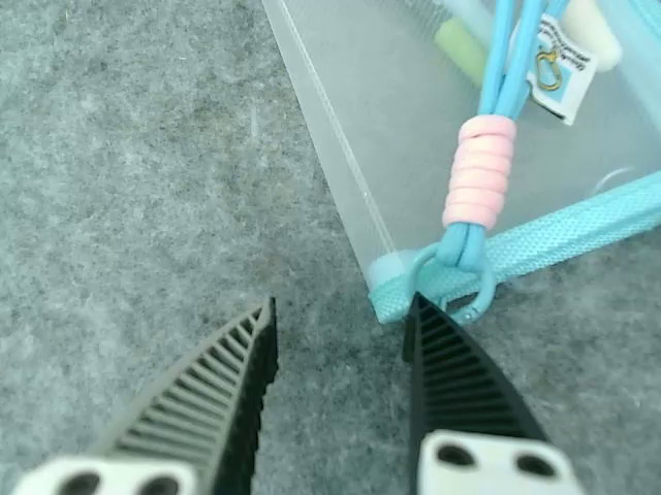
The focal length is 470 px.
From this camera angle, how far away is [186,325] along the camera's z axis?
15.4cm

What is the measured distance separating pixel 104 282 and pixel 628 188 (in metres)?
0.173

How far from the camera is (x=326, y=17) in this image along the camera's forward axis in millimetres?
188

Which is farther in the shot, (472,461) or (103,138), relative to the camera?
(103,138)

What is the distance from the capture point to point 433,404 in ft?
0.303

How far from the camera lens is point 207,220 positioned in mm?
165

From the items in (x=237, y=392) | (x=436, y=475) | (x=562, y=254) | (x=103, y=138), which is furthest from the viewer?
(x=103, y=138)

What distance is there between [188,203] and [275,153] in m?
0.036

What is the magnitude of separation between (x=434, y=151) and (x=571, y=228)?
0.173 ft

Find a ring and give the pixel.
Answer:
(454,288)

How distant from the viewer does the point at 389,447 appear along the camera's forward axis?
0.462 feet

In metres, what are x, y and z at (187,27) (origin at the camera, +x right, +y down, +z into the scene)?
(-0.058, -0.091, 0.191)

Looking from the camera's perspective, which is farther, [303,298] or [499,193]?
[303,298]

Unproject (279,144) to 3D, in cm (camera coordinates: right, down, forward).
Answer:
(-1.8, -3.9, 17.2)

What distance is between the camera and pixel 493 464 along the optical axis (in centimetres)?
7.4

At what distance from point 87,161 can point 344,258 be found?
103mm

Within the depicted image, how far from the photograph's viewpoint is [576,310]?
15.0cm

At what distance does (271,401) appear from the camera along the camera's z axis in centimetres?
14.7
